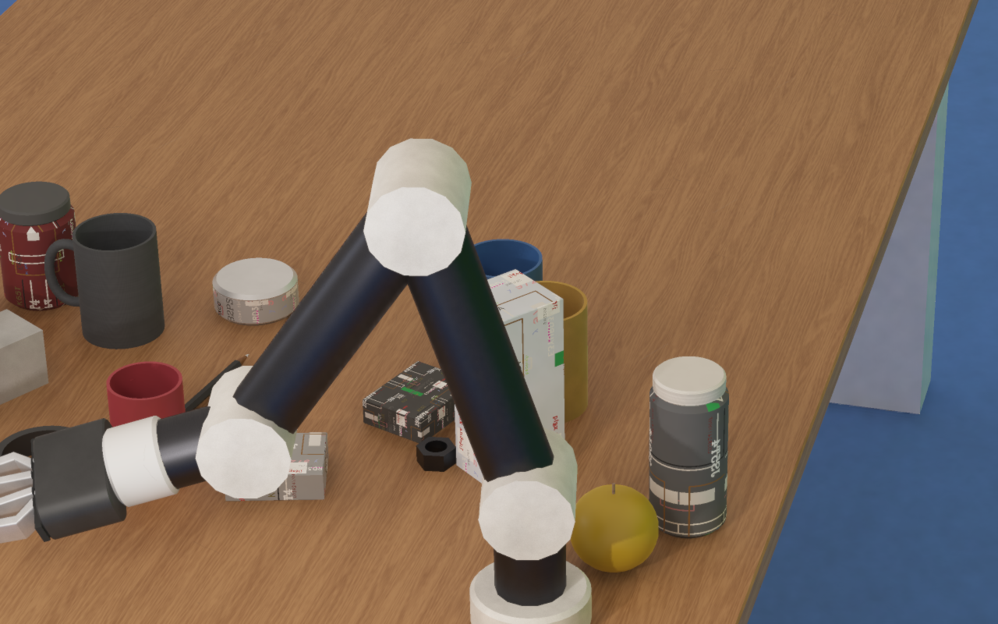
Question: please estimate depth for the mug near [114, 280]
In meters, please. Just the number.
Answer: 2.81

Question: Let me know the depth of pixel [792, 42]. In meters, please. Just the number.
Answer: 3.45

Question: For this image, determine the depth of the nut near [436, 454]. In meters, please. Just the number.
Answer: 2.63

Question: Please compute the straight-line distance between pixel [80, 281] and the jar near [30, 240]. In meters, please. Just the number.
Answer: 0.08

